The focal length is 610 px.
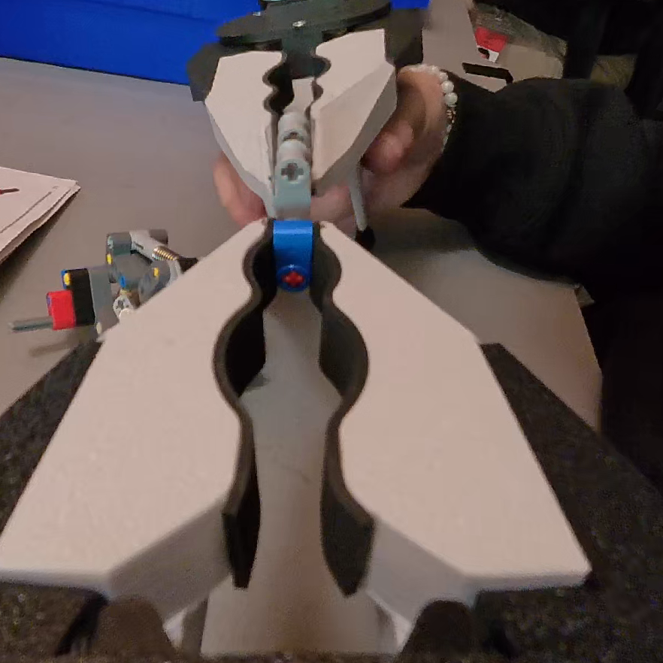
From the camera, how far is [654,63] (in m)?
1.03

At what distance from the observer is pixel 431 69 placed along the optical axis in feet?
0.92

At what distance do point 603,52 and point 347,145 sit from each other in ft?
3.53

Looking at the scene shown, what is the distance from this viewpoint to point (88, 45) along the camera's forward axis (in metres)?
0.41

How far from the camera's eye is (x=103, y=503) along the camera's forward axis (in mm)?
71

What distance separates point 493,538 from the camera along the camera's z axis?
0.232 ft

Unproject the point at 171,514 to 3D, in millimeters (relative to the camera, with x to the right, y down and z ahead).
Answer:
(-19, 21, 70)

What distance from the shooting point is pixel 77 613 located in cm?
6.1

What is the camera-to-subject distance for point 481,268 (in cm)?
34.2

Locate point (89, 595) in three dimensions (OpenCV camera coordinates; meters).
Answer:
(-0.025, 0.027, 0.063)

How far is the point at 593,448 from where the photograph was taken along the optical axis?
0.271 feet

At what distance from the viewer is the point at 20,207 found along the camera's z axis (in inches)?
11.38

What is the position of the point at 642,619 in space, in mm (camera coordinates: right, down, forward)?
(31, 28, 65)
